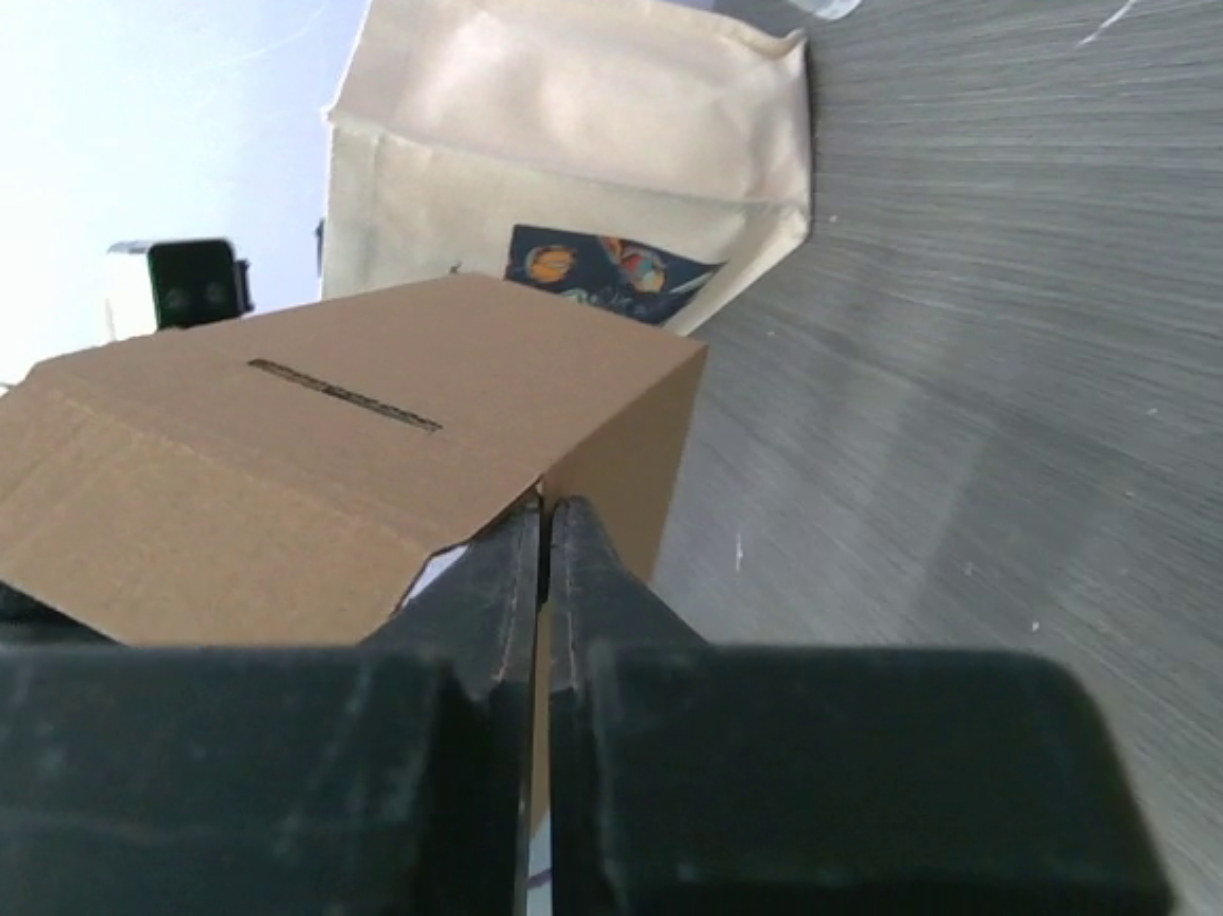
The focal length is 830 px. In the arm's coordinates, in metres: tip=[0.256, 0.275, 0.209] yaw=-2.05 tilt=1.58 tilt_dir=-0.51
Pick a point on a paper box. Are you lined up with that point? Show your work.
Paper box: at (250, 481)
Spot straight below the gripper: (546, 507)
Error right in the image ~ 0.013 m (as if seen from straight overhead; perspective puts the point's pixel left of the landing spot)
Error up in the image ~ -0.016 m (as if seen from straight overhead; perspective puts the point's pixel above the landing spot)
Image right, in the arm's axes = (cos(yaw), sin(yaw)) = (cos(-2.05), sin(-2.05)) = (-0.461, -0.887)
Image up, in the arm's axes = (-sin(yaw), cos(yaw)) = (0.887, -0.461)
Move = error right * image right + error up * image up = 0.013 * (-0.461, -0.887) + (-0.016) * (0.887, -0.461) = (-0.020, -0.004) m
Target = tip + move = (0.256, 0.275) + (-0.020, -0.004) = (0.236, 0.271) m
Distance to move = sqrt((-0.020)**2 + (-0.004)**2) = 0.02040 m
Lined up (within 0.02 m)? 0.02040 >= 0.02, so no
